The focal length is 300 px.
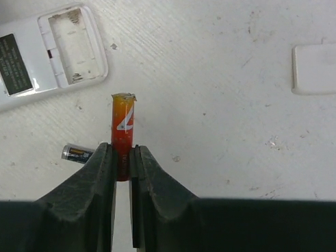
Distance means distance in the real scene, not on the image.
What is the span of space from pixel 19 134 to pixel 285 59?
7.91 inches

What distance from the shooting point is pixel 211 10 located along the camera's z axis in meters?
0.210

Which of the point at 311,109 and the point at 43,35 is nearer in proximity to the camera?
the point at 43,35

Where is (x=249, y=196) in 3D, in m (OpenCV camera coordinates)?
(0.062, 0.054, 0.242)

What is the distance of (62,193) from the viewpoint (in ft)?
0.266

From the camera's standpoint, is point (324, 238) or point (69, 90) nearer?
point (324, 238)

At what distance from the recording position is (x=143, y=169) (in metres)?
0.106

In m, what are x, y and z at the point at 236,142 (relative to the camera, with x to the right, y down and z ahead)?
(0.050, 0.012, 0.232)

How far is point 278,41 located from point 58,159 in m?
0.181

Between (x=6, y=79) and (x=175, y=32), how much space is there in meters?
0.120

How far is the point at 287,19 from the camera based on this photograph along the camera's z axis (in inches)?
8.61

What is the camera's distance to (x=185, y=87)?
0.714 ft

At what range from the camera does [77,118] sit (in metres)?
0.210

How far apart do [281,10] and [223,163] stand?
11.8 cm

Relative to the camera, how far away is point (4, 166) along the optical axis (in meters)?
0.209

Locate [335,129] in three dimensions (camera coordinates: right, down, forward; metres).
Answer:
(0.125, 0.002, 0.241)

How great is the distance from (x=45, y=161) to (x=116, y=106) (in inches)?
4.28

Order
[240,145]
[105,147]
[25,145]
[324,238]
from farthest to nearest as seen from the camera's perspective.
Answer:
[240,145] > [25,145] > [105,147] > [324,238]

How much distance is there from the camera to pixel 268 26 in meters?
0.218

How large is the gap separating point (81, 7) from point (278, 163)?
0.184 metres

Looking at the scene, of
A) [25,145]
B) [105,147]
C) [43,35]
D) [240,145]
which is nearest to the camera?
[105,147]

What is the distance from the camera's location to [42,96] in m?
0.189

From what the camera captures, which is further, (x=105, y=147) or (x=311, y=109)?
(x=311, y=109)
